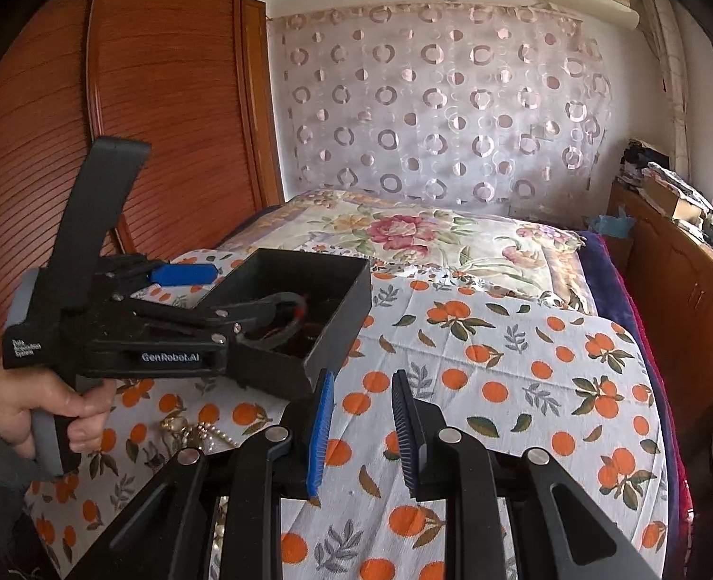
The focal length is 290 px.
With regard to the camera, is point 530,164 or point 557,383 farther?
point 530,164

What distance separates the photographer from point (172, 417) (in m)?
0.196

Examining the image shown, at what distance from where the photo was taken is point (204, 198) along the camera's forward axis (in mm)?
1006

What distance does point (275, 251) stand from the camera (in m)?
0.295

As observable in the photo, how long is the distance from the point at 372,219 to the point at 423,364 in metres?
1.033

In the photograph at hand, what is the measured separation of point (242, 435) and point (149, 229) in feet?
2.996

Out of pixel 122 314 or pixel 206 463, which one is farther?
pixel 122 314

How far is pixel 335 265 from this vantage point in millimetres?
276

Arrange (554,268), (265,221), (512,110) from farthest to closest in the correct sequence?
(512,110) → (265,221) → (554,268)

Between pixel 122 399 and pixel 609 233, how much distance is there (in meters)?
1.952

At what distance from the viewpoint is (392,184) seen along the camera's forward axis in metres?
2.010

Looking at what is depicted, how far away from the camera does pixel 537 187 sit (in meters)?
1.591

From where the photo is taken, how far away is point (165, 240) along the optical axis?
86.2cm

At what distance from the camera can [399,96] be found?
1624mm

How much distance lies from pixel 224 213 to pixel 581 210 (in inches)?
83.54

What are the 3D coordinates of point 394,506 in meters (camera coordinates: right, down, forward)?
(0.022, 0.130, 0.140)

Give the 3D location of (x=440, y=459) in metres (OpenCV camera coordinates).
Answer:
(0.023, 0.046, 0.068)

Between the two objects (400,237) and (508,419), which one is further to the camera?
(400,237)

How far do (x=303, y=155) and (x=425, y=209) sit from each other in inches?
51.45

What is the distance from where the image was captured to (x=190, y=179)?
0.915m

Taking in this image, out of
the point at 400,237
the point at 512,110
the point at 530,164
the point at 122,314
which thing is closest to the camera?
the point at 122,314

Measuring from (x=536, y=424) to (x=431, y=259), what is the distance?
30.39 inches

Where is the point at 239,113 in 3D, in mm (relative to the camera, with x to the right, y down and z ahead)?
(-517, -783, 1048)
